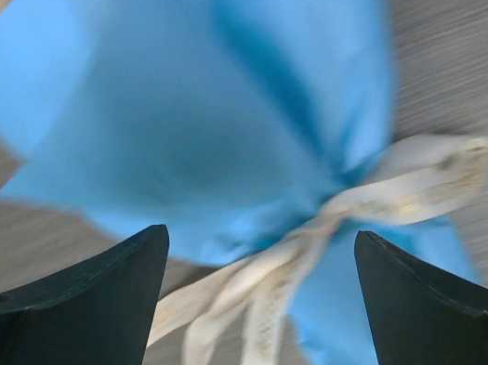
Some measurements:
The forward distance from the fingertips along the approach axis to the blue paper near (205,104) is 6 centimetres.
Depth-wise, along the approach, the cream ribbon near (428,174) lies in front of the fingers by 5 centimetres.
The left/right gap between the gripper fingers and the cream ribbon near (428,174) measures 9 centimetres right.
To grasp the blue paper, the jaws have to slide left.
